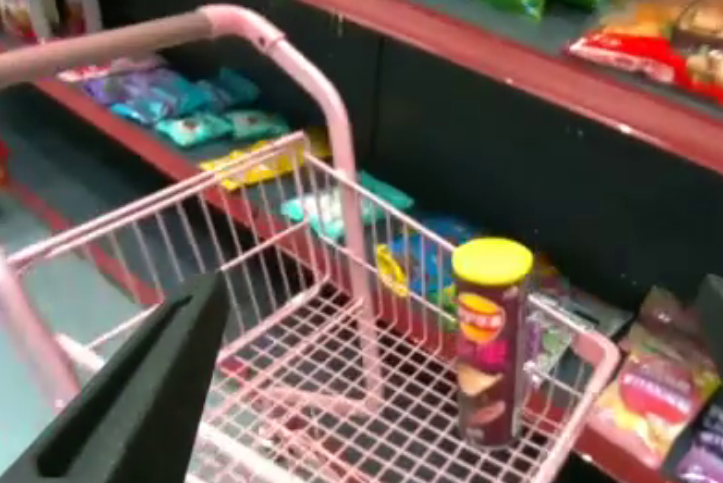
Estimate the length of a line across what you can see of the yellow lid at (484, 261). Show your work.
Real size ≈ 7.0 cm
Edge pixels: (452, 261), (533, 261)
Size in the image = 533 - 452 = 81 px
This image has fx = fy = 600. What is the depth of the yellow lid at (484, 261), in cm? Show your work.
Distance = focal length × real size / size in the image = 600 × 7.0 / 81 = 51.9 cm
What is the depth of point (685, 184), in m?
0.845
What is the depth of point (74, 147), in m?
2.035
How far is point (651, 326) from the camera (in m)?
0.935
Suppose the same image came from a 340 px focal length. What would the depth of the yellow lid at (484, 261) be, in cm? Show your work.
Distance = focal length × real size / size in the image = 340 × 7.0 / 81 = 29.4 cm
